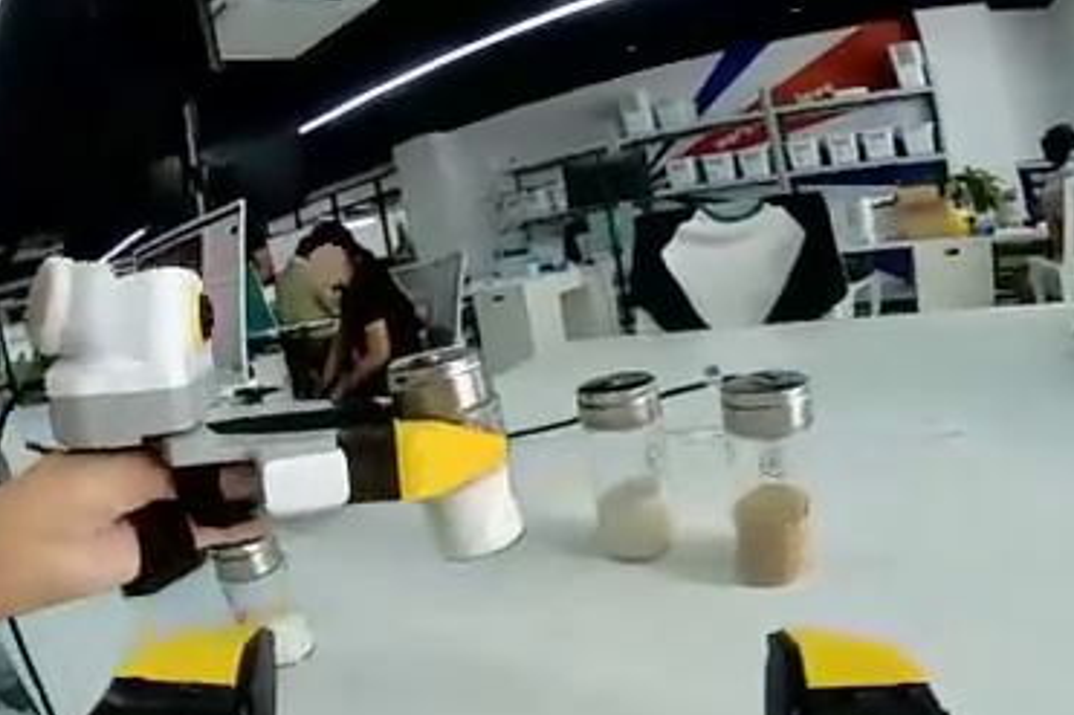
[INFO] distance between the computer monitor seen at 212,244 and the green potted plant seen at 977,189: 315.0 cm
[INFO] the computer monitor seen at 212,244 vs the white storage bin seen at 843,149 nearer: the computer monitor
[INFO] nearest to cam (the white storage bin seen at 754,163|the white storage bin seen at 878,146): the white storage bin seen at 878,146
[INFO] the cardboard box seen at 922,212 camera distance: 230.8 cm
